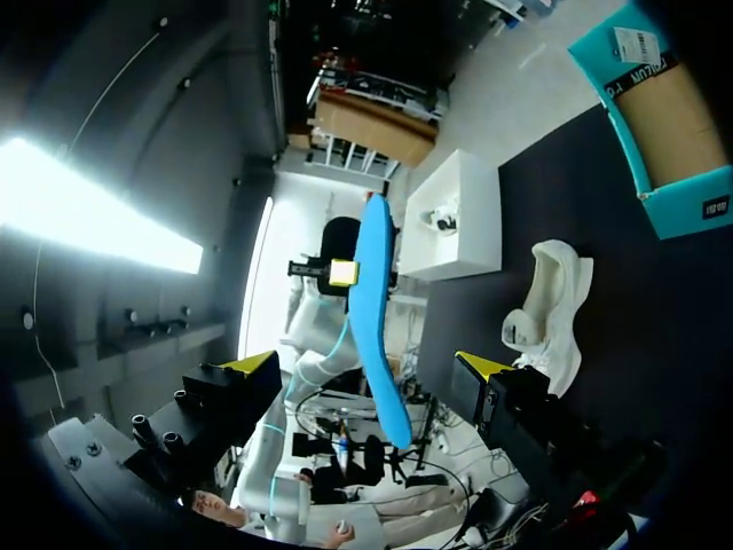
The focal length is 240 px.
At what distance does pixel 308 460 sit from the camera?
4006mm

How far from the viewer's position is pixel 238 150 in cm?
399.3

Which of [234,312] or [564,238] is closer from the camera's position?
[564,238]

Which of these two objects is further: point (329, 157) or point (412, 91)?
point (329, 157)

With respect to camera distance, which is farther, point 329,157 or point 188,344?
point 329,157

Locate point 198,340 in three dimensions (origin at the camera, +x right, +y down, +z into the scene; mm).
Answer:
(-2808, 1167, 3183)

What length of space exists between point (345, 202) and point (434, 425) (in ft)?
14.286

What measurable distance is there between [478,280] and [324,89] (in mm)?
3285

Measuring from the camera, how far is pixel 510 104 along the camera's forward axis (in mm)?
1431

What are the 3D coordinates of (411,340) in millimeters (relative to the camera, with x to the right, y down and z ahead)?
(504, 822, 2723)

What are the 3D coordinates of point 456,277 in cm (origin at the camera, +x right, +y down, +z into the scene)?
(28.0, 2.4, 74.0)

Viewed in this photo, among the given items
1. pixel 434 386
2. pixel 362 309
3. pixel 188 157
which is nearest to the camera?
pixel 362 309

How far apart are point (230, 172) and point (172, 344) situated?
10.953 ft

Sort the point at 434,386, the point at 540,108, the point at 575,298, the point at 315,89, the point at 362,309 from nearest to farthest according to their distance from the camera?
the point at 362,309, the point at 575,298, the point at 434,386, the point at 540,108, the point at 315,89

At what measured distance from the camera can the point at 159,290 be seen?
8.047ft

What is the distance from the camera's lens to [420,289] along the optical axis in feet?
8.859

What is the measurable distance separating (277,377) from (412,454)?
98.77 inches

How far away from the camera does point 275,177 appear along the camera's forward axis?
474.1 centimetres

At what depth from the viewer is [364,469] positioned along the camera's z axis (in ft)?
6.055

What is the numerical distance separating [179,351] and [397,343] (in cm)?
313.4

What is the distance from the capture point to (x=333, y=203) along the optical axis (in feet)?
15.999

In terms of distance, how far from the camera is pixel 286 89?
337.6 cm

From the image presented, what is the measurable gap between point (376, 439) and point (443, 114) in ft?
13.316
